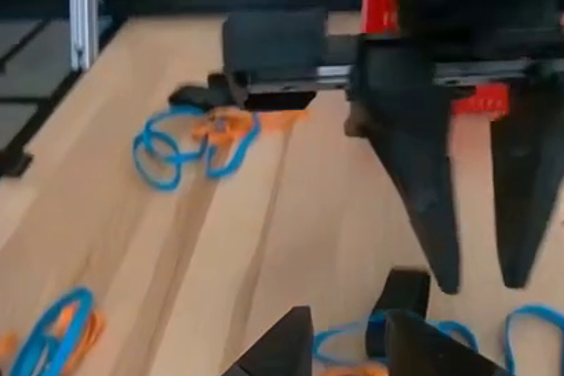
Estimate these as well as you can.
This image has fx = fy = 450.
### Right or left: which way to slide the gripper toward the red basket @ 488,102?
Right.

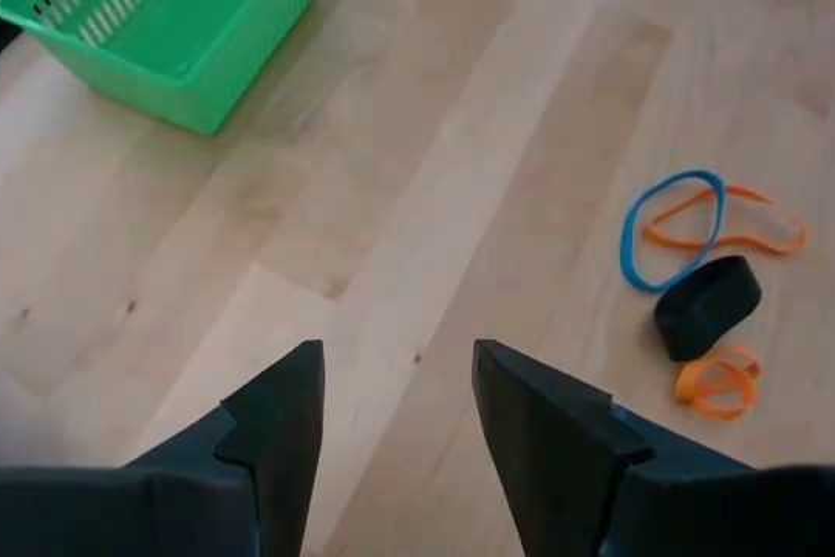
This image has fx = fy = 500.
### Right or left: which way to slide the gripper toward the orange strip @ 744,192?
Right.

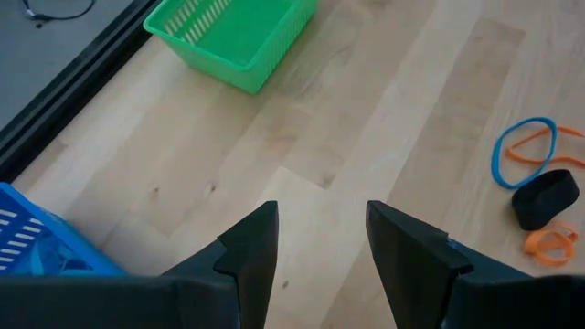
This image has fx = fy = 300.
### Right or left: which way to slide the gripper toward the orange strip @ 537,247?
Right.

